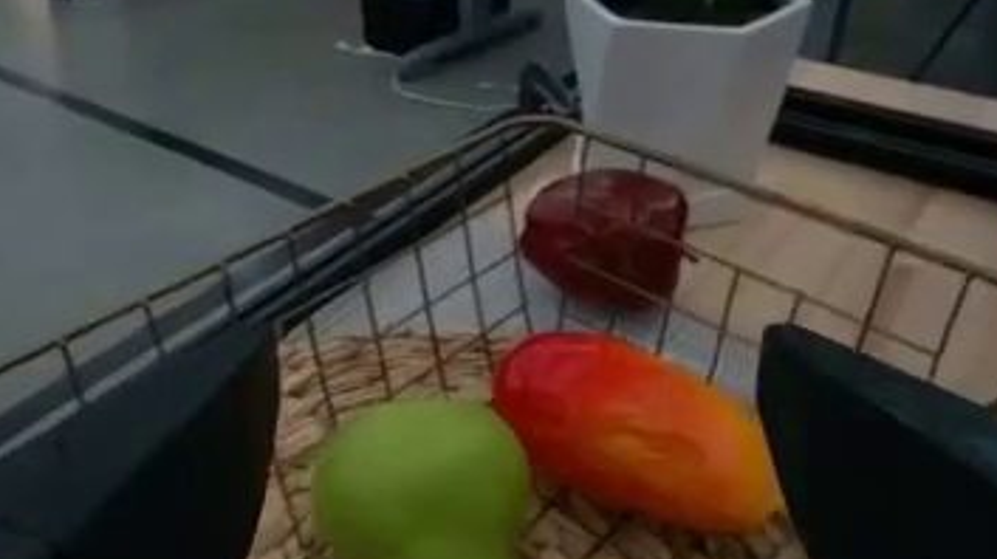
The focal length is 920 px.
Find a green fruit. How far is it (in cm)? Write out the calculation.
Location: (425, 461)
Edges: (318, 513), (516, 541)
Span in the image = √((516 − 318)² + (541 − 513)²) = 200 px
Actual span ≈ 7.0 cm
Distance = focal length × actual span ÷ span in the image = 920 × 7.0 ÷ 200 = 32.2 cm
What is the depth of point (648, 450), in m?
0.334
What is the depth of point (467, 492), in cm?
30.7
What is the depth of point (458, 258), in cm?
55.2
